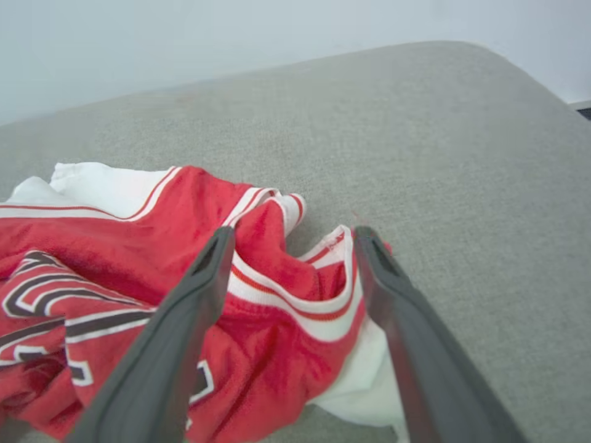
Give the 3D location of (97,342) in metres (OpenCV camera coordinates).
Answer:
(-0.074, 0.045, 0.109)

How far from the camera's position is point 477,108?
11.02 inches

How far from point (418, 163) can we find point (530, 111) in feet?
0.452

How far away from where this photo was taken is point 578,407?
0.144m

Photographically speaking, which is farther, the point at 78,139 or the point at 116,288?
the point at 78,139

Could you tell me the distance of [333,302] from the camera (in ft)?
0.459

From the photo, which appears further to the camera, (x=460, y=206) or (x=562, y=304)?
(x=460, y=206)

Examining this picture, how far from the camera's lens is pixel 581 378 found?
5.92 inches

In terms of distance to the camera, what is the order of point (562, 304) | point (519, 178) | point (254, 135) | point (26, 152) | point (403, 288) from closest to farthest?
point (403, 288)
point (562, 304)
point (519, 178)
point (254, 135)
point (26, 152)

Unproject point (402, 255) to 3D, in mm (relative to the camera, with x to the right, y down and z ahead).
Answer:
(69, 21, 194)

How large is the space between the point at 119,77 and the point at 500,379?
26.98 inches

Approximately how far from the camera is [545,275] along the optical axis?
0.593 feet

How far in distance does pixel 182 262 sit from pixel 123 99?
32.0 centimetres

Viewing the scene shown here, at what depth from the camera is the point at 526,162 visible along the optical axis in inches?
9.13

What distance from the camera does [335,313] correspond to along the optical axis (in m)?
0.138

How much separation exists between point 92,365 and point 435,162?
24.8cm

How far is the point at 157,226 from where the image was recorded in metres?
0.210

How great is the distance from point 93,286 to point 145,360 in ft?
0.298

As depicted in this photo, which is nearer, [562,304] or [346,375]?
[346,375]

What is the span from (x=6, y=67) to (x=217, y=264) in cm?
71.4

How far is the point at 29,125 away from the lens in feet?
1.240

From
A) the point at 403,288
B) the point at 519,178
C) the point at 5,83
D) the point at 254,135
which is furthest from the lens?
the point at 5,83

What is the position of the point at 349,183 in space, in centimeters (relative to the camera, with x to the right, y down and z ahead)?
(4.1, -2.9, 23.1)
